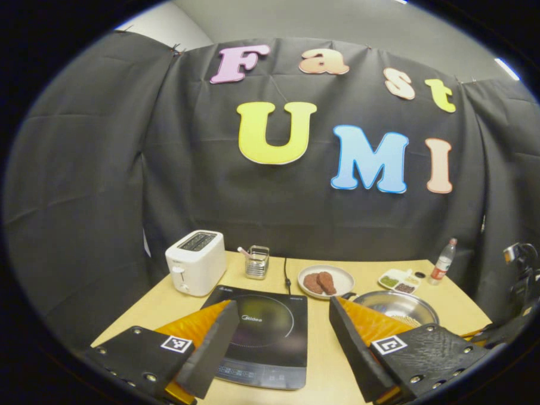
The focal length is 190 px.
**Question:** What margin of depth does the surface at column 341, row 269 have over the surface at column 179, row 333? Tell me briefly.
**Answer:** Close to 63.6 centimeters.

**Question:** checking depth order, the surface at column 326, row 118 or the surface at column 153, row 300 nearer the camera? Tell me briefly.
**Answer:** The surface at column 153, row 300, it seems.

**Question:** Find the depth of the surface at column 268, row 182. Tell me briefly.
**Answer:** 85.7 centimeters, roughly.

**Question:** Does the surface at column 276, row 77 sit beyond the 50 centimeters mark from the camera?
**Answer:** yes

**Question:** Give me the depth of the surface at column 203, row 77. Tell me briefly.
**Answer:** Maybe 78.6 centimeters.

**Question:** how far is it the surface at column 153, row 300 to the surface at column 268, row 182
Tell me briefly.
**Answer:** Just about 72.7 centimeters.

